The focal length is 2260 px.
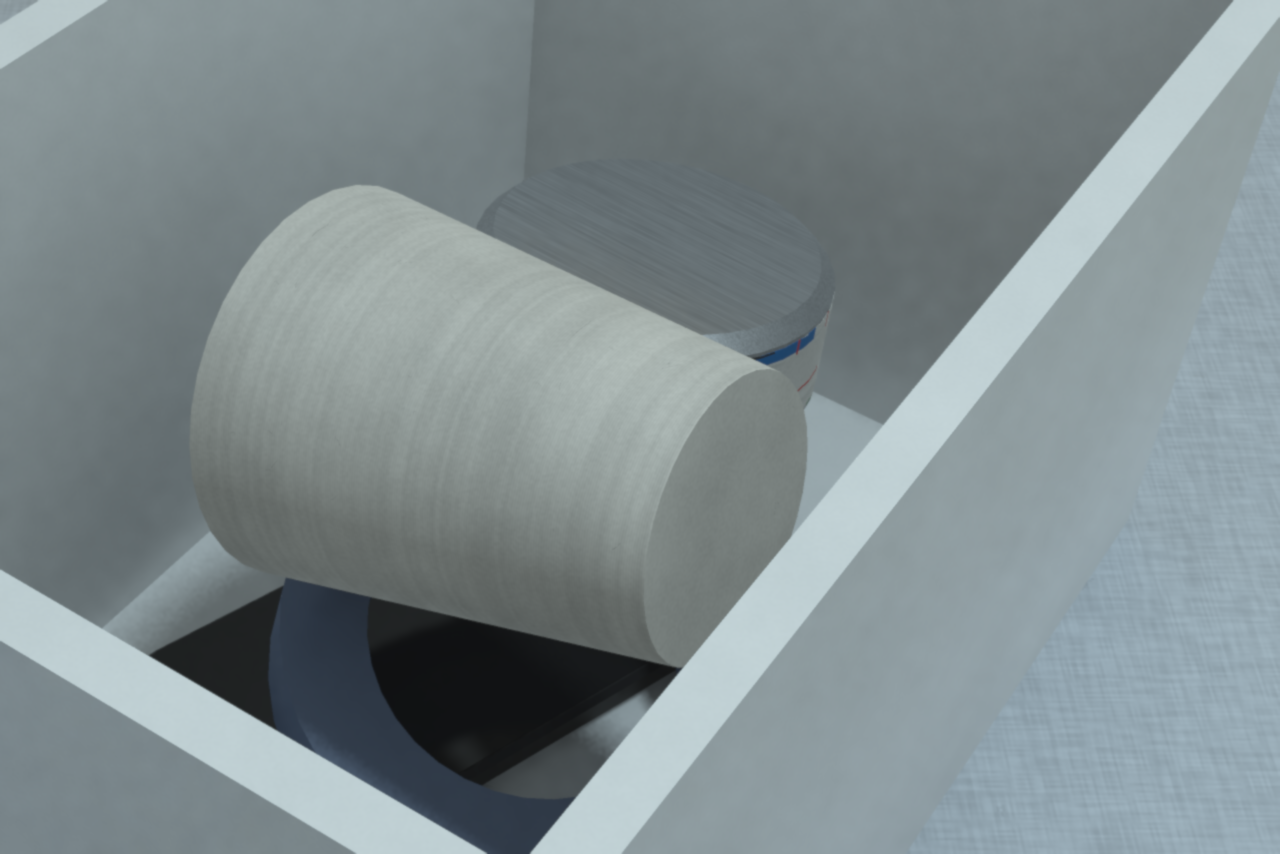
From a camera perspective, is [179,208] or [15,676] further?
[179,208]

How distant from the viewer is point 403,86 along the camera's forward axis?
0.56 m

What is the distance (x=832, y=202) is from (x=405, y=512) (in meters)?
0.20

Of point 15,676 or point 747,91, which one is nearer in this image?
point 15,676

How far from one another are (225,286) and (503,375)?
132 millimetres

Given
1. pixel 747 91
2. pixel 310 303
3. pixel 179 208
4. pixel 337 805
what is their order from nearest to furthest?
pixel 337 805 → pixel 310 303 → pixel 179 208 → pixel 747 91

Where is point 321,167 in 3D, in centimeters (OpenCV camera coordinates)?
(-7.6, -6.2, 54.0)

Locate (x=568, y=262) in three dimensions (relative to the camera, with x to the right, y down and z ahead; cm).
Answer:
(-1.6, -3.7, 51.2)

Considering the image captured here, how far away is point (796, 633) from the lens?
339mm

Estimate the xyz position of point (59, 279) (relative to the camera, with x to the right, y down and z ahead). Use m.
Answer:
(-0.120, -0.031, 0.467)

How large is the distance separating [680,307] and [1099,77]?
11.1 cm

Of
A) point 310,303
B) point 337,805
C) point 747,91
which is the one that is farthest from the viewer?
point 747,91

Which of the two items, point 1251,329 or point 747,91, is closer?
point 747,91

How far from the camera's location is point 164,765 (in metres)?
0.32

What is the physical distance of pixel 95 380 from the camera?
1.624ft

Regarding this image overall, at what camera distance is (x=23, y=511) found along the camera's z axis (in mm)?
493

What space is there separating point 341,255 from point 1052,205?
19.2 cm

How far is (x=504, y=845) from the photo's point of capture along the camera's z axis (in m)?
0.47

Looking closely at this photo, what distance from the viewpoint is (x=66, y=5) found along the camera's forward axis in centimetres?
43.9

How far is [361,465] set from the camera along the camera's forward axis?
42.4cm

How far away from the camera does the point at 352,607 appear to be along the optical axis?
49.1 cm

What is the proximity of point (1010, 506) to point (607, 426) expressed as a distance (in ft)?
0.29

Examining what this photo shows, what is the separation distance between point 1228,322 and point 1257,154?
0.09m
